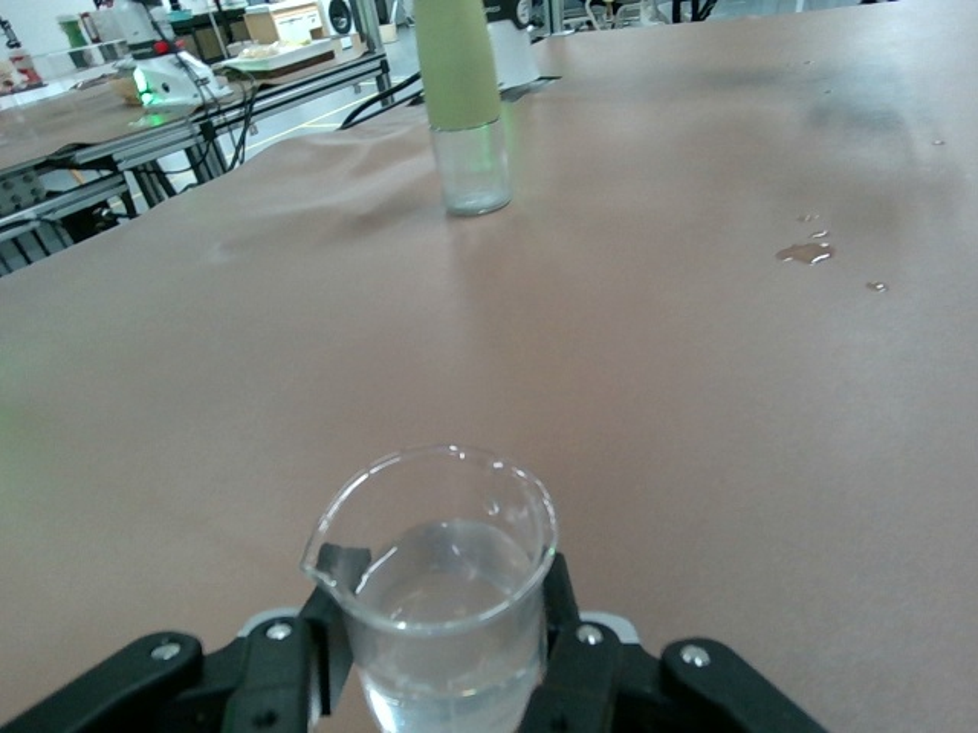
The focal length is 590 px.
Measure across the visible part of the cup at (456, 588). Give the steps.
Actual size ≈ 4.8 cm
Edge pixels: (324, 588), (541, 588)
Size in the image = 541 − 324 = 217 px
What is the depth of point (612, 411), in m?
0.322
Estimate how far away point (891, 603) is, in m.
0.214
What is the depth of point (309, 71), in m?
1.768
